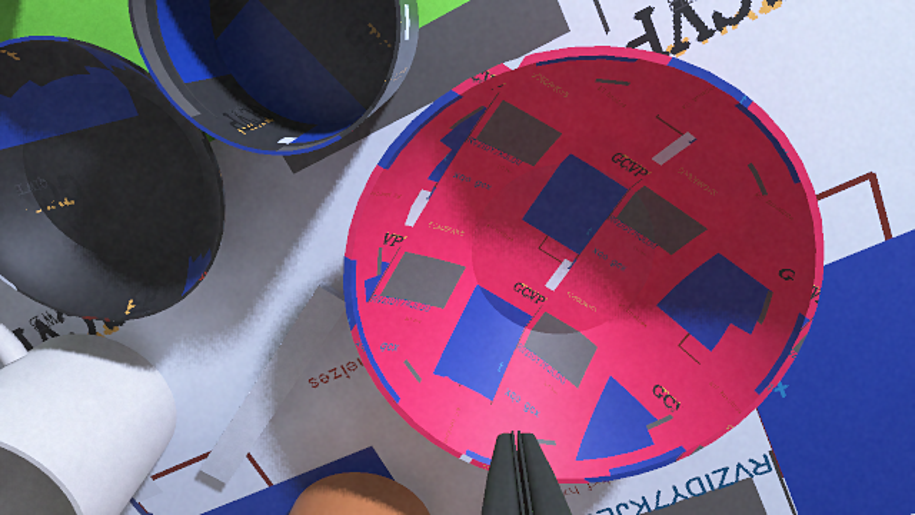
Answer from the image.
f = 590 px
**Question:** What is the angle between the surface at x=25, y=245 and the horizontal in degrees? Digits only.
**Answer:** 51

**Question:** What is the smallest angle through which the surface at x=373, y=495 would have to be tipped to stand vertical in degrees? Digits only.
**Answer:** 4

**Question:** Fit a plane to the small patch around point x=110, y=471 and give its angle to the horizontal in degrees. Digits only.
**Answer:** 89

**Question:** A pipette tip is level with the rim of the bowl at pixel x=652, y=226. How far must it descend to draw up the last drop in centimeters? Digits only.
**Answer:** 4

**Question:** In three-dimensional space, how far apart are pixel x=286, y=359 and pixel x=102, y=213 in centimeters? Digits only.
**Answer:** 10

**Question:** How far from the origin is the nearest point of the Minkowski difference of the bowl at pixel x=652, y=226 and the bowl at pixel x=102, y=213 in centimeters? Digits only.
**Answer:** 5

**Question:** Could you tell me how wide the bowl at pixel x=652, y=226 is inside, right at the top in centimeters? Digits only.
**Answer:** 16

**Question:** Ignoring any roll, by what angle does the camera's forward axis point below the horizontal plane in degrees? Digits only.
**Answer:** 69

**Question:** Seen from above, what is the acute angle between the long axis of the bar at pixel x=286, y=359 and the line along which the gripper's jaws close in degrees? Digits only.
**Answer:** 55

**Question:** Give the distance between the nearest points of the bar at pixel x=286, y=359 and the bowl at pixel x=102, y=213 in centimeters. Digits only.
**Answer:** 4

